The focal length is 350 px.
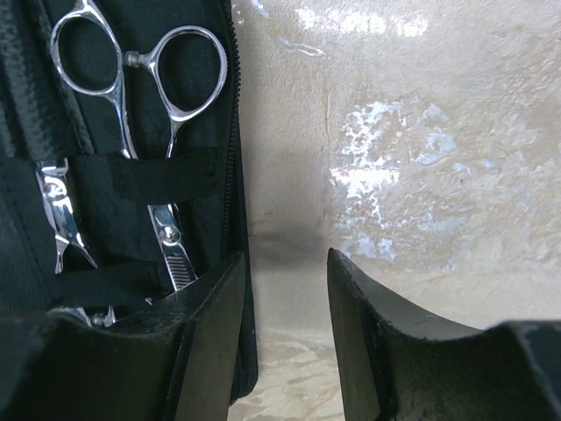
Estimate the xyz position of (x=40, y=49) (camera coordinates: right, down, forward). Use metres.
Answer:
(-0.081, -0.054, 0.111)

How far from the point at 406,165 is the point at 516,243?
74 millimetres

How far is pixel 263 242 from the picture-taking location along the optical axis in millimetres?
158

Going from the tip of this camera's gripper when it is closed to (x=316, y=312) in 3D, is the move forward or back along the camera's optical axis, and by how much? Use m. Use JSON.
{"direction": "forward", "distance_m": 0.028}

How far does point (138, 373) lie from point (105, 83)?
103mm

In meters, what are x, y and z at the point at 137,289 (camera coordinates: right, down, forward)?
(-0.065, 0.032, 0.148)

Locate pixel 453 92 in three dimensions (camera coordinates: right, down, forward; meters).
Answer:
(0.065, -0.049, 0.135)

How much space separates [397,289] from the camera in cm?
17.5

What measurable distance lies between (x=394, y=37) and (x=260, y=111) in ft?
0.184

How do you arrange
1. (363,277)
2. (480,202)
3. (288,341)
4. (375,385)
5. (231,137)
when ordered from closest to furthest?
1. (375,385)
2. (363,277)
3. (231,137)
4. (480,202)
5. (288,341)

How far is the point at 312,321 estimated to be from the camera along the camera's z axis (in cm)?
18.0

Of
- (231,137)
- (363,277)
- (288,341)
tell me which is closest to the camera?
(363,277)

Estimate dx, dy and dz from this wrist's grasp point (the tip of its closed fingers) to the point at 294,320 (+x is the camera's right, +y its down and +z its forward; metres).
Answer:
(0.005, 0.036, 0.030)

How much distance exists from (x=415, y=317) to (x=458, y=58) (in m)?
0.104

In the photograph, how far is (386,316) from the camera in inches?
3.07

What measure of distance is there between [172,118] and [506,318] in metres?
0.198

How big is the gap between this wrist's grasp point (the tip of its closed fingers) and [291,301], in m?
0.035

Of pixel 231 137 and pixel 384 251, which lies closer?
pixel 231 137

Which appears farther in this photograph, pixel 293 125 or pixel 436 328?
pixel 293 125

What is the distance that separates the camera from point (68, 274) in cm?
14.2

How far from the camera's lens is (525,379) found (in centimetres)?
3.1

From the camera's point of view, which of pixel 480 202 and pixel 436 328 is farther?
pixel 480 202

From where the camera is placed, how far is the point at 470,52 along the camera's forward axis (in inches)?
5.07

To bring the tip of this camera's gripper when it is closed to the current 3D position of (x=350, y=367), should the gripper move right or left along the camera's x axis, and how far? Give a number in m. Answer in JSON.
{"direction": "right", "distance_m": 0.019}

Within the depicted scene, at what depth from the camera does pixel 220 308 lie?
99 mm

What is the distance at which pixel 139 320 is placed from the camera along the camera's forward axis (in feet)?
0.243

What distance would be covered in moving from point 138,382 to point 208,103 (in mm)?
93
